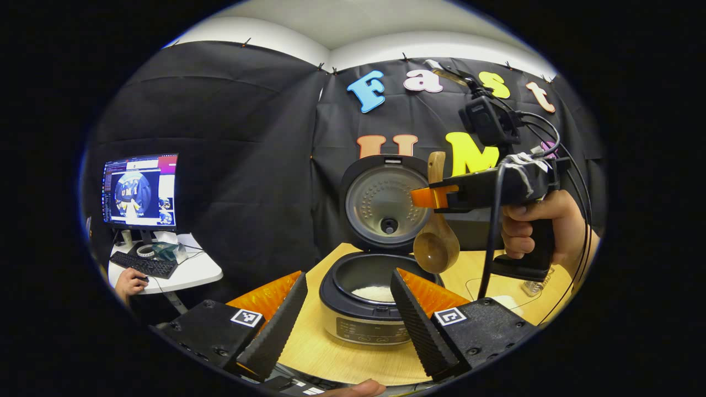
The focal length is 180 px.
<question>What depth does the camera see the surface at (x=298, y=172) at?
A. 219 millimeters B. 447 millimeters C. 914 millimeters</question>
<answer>C</answer>
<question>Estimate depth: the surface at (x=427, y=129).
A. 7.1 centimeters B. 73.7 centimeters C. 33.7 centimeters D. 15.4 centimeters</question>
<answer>B</answer>
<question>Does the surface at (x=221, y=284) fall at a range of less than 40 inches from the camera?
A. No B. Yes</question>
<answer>B</answer>
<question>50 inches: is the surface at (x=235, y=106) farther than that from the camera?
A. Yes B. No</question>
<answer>B</answer>
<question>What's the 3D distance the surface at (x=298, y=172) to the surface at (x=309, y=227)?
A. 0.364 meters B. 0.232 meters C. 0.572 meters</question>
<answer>A</answer>
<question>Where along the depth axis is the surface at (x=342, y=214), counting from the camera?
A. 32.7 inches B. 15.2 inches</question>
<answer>B</answer>
